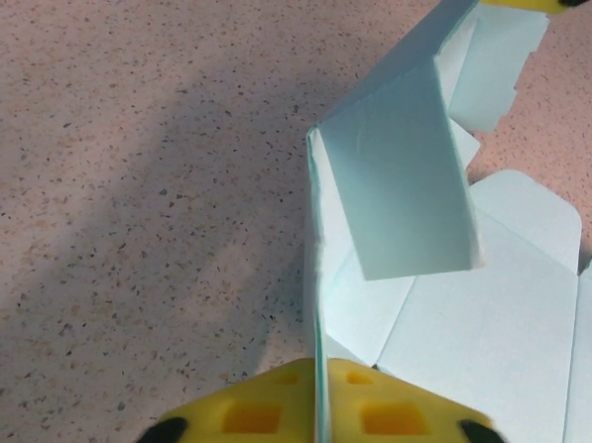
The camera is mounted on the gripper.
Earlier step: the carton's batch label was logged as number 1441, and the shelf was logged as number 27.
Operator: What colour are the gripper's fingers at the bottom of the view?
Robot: Yellow
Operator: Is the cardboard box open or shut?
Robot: Open
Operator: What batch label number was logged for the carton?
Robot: 1441
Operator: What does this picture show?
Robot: A yellow gripper is at the edge of a pale, partly unfolded cardboard box lying on a speckled pinkish surface.
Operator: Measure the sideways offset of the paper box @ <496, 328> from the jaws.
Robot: right: 9.7 cm
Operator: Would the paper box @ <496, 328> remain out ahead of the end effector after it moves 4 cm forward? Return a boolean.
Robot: true
